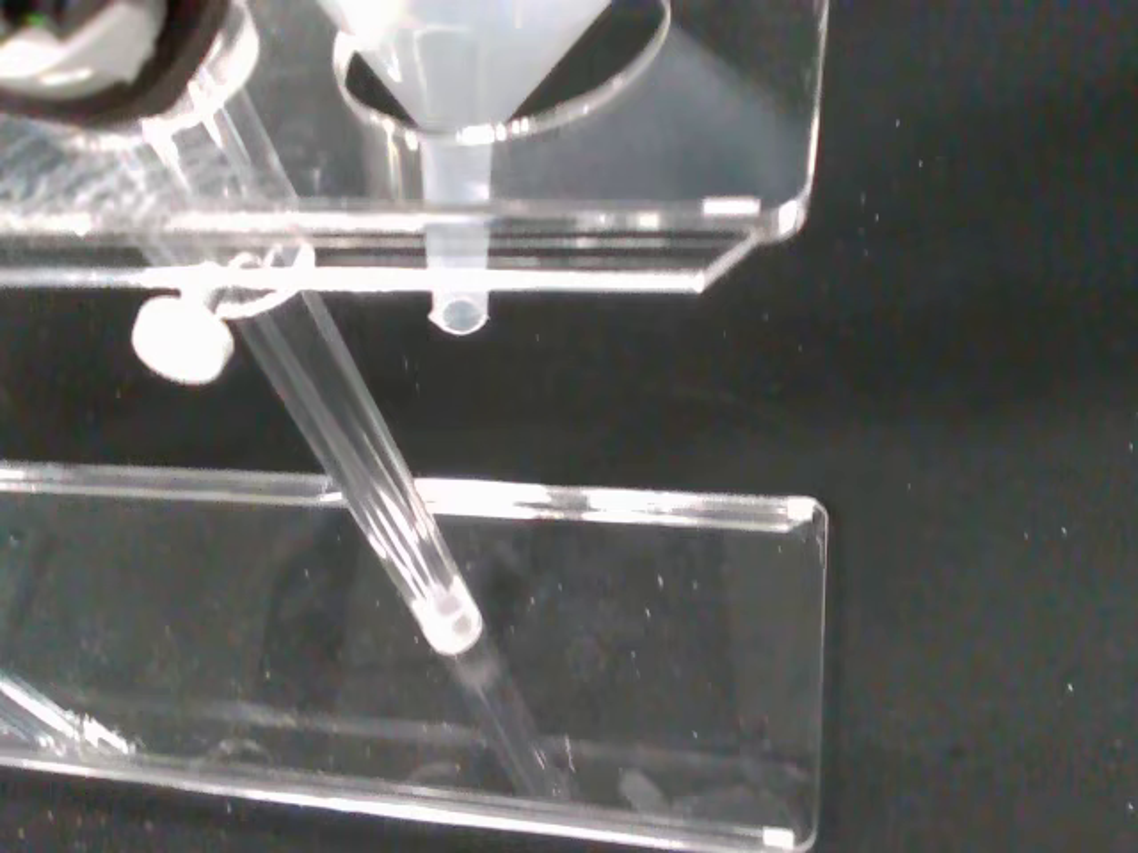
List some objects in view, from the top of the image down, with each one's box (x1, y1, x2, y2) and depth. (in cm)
1. clear acrylic rack: [0, 0, 829, 851], 28.7 cm
2. clear glass test tube: [91, 4, 567, 798], 14.1 cm

